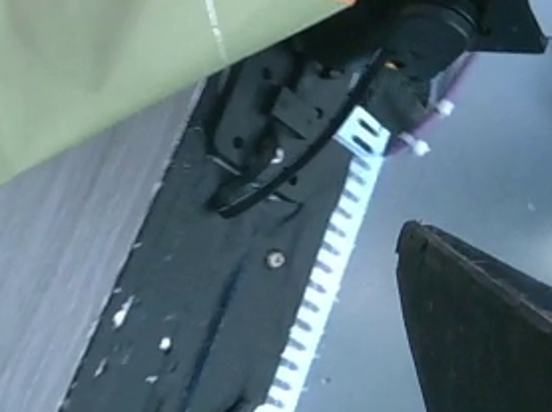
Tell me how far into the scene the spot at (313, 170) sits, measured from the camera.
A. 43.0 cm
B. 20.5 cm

A

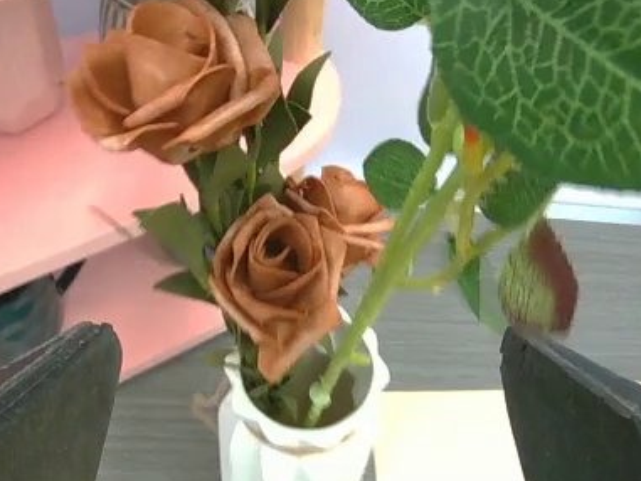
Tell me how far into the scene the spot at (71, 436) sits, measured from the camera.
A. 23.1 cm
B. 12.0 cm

B

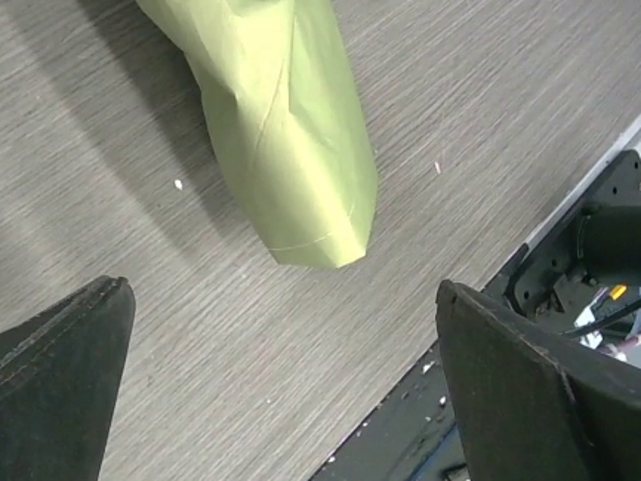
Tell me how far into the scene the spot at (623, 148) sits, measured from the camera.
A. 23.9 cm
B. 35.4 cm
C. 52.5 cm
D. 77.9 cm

C

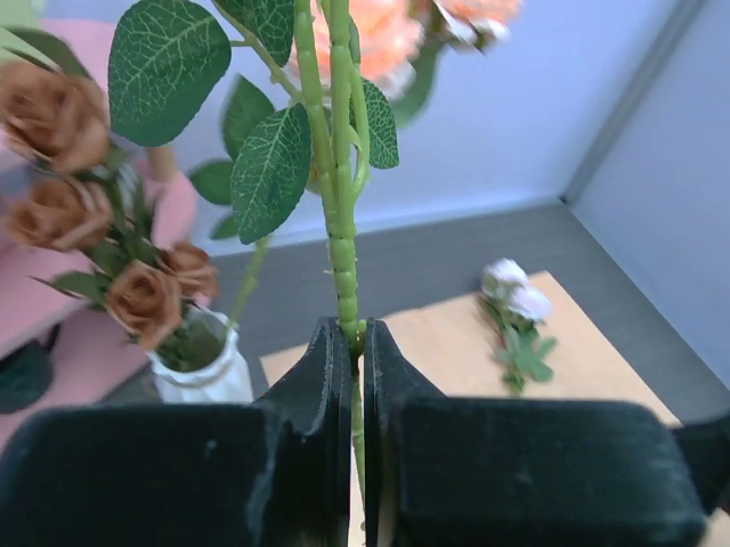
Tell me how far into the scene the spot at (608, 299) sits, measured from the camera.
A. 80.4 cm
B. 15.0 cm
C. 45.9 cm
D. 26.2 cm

A

